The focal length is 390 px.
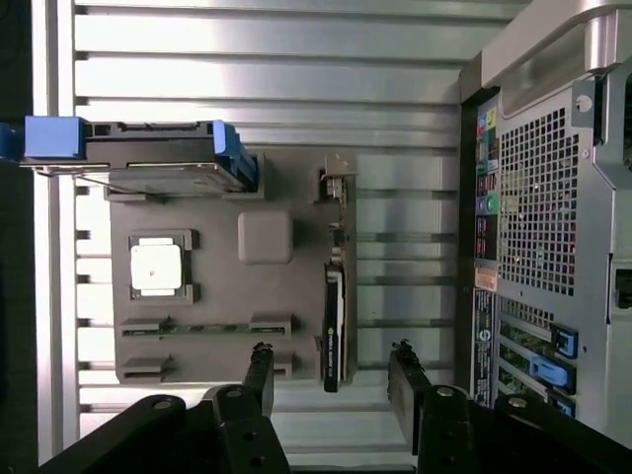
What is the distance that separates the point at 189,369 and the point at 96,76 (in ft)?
0.91

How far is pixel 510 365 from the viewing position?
31.6 centimetres

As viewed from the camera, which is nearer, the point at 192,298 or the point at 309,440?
the point at 192,298

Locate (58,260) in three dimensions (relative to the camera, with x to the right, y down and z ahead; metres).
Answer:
(-0.234, 0.017, 0.352)

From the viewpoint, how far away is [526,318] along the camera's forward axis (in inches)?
10.81

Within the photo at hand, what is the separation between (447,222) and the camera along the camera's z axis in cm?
35.8

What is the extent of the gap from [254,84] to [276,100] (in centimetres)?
2.4

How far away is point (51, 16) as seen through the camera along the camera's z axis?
1.131ft

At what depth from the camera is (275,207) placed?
0.35 meters

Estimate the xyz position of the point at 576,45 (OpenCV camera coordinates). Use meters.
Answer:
(0.146, -0.109, 0.214)

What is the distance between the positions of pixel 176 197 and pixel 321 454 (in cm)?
27.1

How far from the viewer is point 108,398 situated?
35.5cm

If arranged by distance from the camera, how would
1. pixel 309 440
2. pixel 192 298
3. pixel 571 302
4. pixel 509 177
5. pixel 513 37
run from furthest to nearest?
pixel 309 440 → pixel 192 298 → pixel 509 177 → pixel 513 37 → pixel 571 302

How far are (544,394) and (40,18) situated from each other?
503mm

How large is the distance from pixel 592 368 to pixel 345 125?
257mm

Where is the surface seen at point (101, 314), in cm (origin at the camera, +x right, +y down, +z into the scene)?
(-19.5, 6.7, 35.2)

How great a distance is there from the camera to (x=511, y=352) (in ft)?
1.02

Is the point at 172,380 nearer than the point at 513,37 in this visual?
No

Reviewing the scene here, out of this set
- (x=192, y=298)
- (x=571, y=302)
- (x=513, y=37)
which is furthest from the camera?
(x=192, y=298)

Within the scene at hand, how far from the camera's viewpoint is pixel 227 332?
32.6 cm

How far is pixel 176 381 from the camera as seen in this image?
1.136ft

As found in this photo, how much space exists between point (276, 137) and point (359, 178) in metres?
0.08

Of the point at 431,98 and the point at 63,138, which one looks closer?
the point at 63,138
